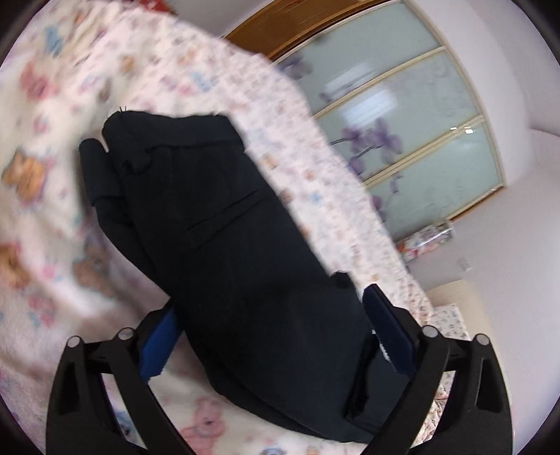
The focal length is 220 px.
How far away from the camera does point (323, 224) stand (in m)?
0.426

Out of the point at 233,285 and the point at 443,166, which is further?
the point at 443,166

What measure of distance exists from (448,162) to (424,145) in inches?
14.21

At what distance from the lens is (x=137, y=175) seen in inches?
4.40

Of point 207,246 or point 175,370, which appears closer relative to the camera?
point 175,370

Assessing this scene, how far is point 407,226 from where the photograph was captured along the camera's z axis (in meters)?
2.130

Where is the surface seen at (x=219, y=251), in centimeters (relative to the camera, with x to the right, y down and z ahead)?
(-4.1, 1.6, 14.1)

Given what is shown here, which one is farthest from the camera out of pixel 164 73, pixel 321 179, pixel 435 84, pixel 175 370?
pixel 435 84

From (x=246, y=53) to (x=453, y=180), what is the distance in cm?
234.8

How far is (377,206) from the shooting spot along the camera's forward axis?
83.87 inches

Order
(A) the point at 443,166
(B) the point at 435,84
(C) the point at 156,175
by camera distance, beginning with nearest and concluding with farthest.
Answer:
(C) the point at 156,175
(B) the point at 435,84
(A) the point at 443,166

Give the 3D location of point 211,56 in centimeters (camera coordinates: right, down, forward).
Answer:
(-13.8, -34.9, 32.3)

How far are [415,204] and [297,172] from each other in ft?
6.948

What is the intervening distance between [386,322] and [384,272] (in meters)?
0.824

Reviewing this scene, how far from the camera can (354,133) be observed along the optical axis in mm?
1869

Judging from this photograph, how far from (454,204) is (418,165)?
67.5 cm

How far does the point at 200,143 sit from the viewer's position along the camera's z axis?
6.35 inches

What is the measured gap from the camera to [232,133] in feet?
0.656

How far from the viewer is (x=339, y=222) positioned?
1.740 ft

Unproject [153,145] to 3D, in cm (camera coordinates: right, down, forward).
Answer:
(-8.7, -5.7, 12.3)

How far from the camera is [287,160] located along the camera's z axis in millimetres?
424

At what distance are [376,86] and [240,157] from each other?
2.120 metres

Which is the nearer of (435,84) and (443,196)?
(435,84)
